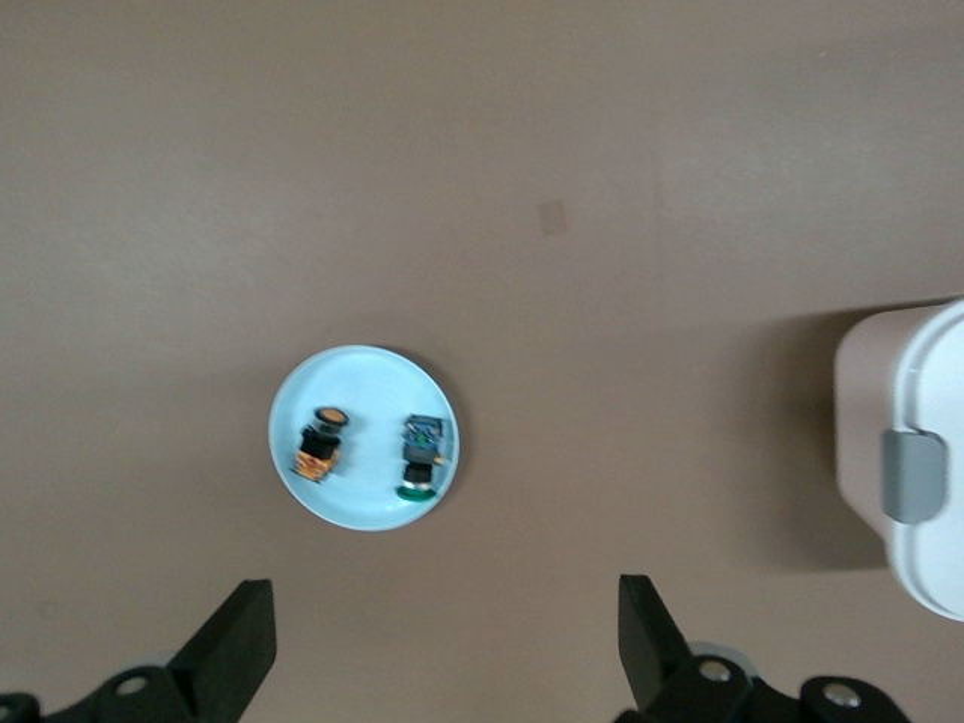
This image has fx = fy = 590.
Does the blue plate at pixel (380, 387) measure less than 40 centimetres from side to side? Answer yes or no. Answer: Yes
